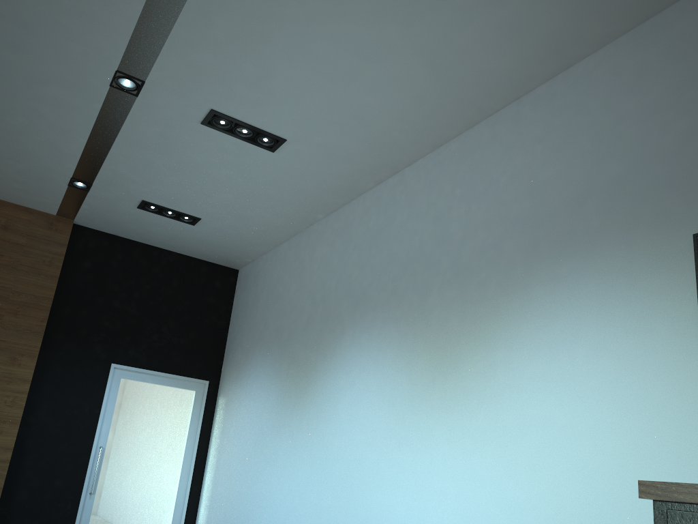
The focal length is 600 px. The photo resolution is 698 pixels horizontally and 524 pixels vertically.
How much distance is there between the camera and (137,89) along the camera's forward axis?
14.6ft

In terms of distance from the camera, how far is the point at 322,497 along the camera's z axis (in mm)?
4966

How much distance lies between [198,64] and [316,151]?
1.26 m

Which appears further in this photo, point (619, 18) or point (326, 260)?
point (326, 260)

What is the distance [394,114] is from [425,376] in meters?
1.91

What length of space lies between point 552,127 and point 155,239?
5215 millimetres

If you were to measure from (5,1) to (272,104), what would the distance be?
5.82 ft

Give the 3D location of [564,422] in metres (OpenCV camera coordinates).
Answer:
(1.12, 0.69, 3.14)

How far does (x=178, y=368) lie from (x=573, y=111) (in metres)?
5.60

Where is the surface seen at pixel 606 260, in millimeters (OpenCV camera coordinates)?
(1348, -152, 3162)

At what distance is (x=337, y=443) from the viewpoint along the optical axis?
497 centimetres

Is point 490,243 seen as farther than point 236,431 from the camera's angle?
No

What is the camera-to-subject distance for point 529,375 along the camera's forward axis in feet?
11.2

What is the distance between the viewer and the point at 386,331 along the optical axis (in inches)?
188

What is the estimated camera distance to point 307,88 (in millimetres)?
4230

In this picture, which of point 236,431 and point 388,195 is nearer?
point 388,195

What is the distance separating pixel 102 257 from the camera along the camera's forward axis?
7.30m

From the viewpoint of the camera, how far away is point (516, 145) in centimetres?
400

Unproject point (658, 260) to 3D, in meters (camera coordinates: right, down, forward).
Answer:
(1.49, -0.14, 2.91)

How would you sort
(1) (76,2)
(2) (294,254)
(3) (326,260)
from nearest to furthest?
(1) (76,2) → (3) (326,260) → (2) (294,254)

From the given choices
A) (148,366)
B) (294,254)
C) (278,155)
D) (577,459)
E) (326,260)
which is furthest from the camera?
(148,366)

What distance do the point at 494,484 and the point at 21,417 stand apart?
5.25m

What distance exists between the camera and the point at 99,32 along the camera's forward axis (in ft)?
12.8
